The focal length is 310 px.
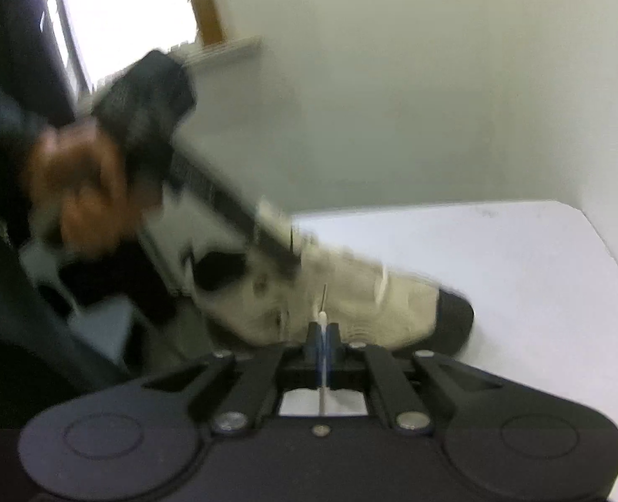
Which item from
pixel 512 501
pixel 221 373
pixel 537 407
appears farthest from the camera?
pixel 221 373

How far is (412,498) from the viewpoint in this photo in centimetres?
3.5

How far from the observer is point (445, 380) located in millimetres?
70

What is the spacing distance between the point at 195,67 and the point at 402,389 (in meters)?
0.838

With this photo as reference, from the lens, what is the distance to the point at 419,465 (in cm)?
4.2

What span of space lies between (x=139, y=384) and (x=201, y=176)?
0.130m

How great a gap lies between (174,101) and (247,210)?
11.0cm

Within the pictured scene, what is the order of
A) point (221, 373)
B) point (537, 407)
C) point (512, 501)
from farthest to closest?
point (221, 373) > point (537, 407) > point (512, 501)

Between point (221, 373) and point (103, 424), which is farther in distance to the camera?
point (221, 373)

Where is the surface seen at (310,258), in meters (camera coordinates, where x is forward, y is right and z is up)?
(0.214, 0.001, -0.005)

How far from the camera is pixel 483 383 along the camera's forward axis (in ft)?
0.219

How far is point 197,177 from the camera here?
167mm

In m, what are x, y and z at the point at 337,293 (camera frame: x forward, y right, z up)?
(0.216, 0.020, -0.029)

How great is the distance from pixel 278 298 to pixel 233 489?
0.599 ft

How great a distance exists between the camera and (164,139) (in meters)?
0.162

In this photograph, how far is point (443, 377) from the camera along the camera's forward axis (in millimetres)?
72

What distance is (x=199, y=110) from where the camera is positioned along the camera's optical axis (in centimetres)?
73.1

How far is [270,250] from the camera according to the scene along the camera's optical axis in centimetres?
19.7

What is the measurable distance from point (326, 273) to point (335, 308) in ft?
0.084

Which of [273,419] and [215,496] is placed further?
[273,419]

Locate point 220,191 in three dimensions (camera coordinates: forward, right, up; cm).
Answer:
(17.3, -5.1, 3.5)
